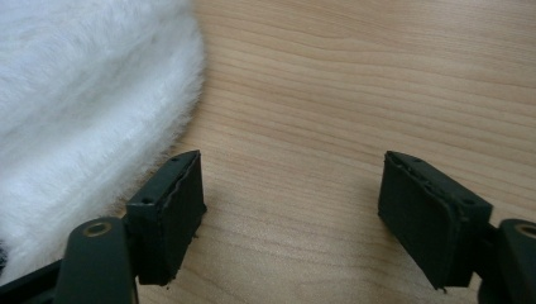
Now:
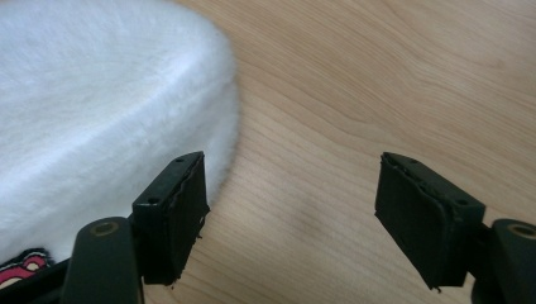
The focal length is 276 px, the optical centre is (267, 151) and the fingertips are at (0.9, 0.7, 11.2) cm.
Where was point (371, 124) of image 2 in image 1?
[348, 38]
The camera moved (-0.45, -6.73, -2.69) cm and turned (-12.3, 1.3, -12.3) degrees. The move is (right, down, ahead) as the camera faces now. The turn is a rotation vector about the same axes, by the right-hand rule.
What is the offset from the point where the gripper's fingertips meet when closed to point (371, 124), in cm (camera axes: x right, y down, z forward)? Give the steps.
Same point in image 1: (348, 38)
Lens distortion: small
Without the rotation = (348, 38) rotated by (12.3, -1.3, 12.3) degrees = (381, -15)
Disparity in y = -15 - 124 = -139 px
Pixels from centre = -15 - 151 = -166 px
Depth = (focal length × move down - pixels from centre × move ahead) / disparity = (276 × (-6.73) - (-166) × (-2.69)) / (-139) = (-1857.48 - 446.54) / (-139) = -2304.02 / (-139) = 16.6 cm
Right of the camera = (x - centre x) × depth / focal length = (371 - 267) × 16.6 / 276 = 6.3 cm
Down from the camera = (y - centre y) × depth / focal length = (124 - 151) × 16.6 / 276 = -1.6 cm
Offset = (right, down, depth) - fingertips = (6.3, -1.6, 16.6) - (0.9, 0.7, 11.2) = (5.4, -2.3, 5.4) cm
Between the fingers? no
